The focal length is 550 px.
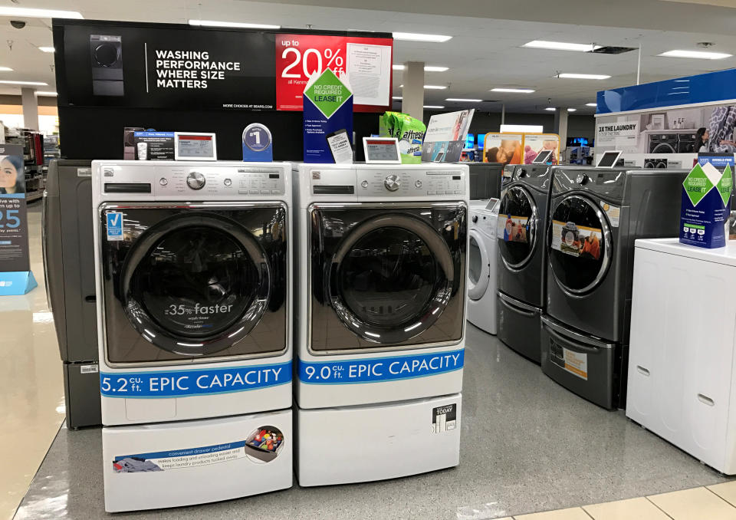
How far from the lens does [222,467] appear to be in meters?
2.12

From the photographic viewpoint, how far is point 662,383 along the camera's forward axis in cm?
267

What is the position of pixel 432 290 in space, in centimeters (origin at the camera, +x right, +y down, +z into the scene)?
(26, 12, 224)

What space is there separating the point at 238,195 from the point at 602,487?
192cm

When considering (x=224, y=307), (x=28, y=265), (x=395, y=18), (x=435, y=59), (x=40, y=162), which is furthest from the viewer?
(x=40, y=162)

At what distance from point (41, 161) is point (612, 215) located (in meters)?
14.9

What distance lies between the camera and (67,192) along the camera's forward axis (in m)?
2.52

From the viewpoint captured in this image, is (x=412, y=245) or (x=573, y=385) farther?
(x=573, y=385)

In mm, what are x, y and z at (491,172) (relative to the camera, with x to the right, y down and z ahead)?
(1229, -863, 5434)

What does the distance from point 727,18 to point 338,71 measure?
6.05 metres

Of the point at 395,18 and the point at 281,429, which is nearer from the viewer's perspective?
the point at 281,429

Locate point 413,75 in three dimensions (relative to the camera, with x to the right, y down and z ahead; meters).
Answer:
(0.92, -3.71, 11.01)

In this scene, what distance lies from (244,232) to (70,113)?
4.78 ft

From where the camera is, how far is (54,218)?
8.30 feet

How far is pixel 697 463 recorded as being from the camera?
2512 millimetres

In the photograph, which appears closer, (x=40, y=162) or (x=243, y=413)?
(x=243, y=413)

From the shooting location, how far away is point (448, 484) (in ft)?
7.61

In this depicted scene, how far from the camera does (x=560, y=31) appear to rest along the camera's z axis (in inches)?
319

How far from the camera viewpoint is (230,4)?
6.76m

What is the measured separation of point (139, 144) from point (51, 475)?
1.45 meters

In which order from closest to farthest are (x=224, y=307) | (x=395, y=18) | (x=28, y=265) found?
(x=224, y=307) < (x=28, y=265) < (x=395, y=18)

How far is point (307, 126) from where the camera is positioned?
2.26 metres

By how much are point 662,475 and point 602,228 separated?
4.10 ft
